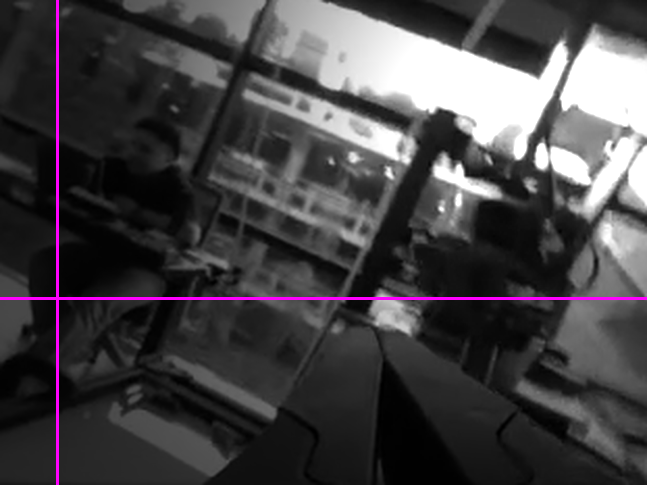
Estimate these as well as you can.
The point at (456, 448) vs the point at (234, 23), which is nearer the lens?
point at (456, 448)
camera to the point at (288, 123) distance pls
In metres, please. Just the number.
3.36
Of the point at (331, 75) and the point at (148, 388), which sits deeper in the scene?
point at (331, 75)
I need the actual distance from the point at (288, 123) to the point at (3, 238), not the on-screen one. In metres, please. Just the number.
1.69
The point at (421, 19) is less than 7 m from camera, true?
yes
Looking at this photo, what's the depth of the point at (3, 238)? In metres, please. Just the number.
3.61
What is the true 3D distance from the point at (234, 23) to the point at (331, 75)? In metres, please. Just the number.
0.56
